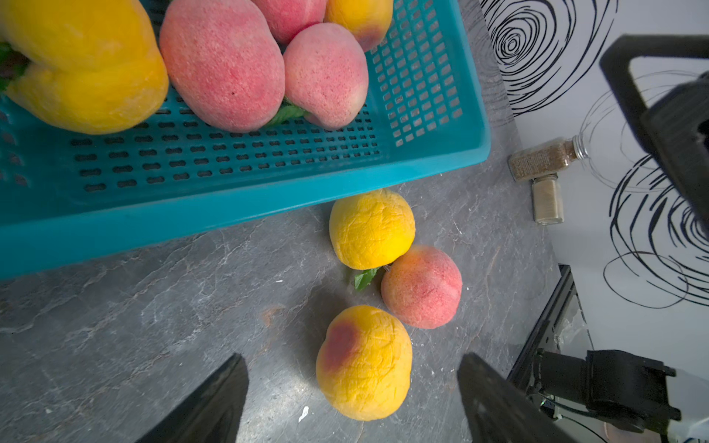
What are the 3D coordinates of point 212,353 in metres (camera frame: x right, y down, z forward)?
(-0.100, 0.087, 0.177)

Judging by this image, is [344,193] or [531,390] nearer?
[344,193]

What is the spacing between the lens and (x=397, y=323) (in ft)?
0.671

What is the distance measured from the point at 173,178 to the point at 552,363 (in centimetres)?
57.0

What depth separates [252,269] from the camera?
0.201m

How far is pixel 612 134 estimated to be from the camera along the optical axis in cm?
50.0

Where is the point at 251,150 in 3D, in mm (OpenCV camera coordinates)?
(-85, -58, 210)

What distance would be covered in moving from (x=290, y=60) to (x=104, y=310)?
19.8 centimetres

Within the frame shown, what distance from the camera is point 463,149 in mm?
244

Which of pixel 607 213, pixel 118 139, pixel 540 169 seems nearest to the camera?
pixel 118 139

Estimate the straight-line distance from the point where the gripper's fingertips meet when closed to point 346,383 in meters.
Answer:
0.095

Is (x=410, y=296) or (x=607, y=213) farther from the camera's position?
(x=607, y=213)

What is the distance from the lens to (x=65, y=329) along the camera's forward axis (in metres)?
0.139

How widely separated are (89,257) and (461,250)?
0.383 m

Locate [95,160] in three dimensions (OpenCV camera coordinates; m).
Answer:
(-0.161, -0.038, 0.155)

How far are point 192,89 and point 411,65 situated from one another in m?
0.218

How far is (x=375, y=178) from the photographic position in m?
0.147

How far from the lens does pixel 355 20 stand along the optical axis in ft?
0.762

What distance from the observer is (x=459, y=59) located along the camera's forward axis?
0.794ft

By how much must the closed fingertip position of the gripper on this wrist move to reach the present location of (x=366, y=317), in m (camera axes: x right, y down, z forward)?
(0.011, 0.019, 0.102)

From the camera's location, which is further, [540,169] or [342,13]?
[540,169]

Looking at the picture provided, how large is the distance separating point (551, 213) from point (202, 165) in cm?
62.7

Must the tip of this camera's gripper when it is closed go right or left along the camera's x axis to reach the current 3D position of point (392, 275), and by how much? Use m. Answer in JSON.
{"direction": "right", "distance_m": 0.040}

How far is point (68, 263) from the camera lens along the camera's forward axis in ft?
0.241

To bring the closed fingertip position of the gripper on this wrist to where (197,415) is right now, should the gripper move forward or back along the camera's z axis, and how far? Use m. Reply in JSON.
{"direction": "back", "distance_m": 0.030}

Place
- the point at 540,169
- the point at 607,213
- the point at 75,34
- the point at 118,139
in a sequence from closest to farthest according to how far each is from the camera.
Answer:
1. the point at 75,34
2. the point at 118,139
3. the point at 540,169
4. the point at 607,213

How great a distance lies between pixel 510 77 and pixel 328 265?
65.0 cm
